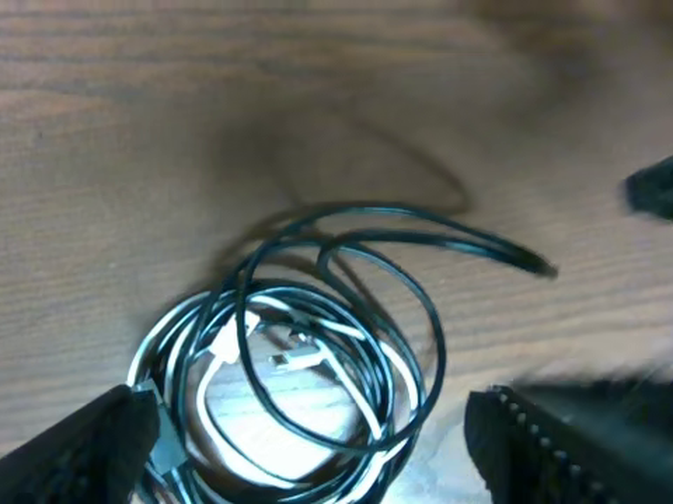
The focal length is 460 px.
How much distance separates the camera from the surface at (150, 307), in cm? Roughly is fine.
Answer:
23 centimetres
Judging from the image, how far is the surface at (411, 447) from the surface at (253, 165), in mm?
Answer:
171 millimetres
